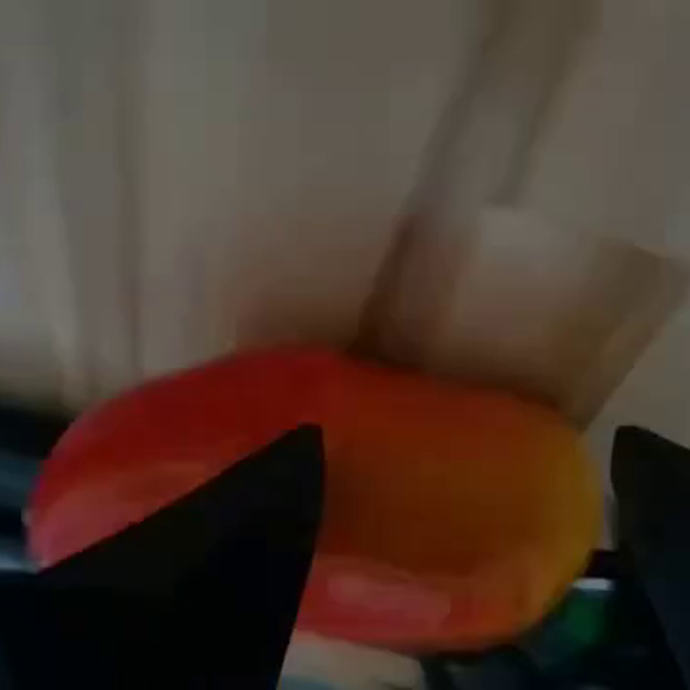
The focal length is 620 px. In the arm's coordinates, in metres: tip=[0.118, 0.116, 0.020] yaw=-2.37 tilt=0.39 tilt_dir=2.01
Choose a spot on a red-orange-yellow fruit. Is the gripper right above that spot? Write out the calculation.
Red-orange-yellow fruit: at (380, 501)
Spot straight below the gripper: (493, 321)
Error right in the image ≈ -0.018 m
Error up in the image ≈ -0.008 m
Image right, in the arm's axes = (cos(yaw), sin(yaw)) = (cos(-2.37), sin(-2.37)) = (-0.717, -0.697)
Image up, in the arm's axes = (-sin(yaw), cos(yaw)) = (0.697, -0.717)
Move = error right × image right + error up × image up = -0.018 × (-0.717, -0.697) + (-0.008) × (0.697, -0.717) = (0.007, 0.018) m
Goal = tip + move = (0.118, 0.116) + (0.007, 0.018) = (0.125, 0.134) m
Distance to move = √(0.007² + 0.018²) = 0.019 m
Lined up (within 0.02 m)? 0.019 < 0.02, so yes
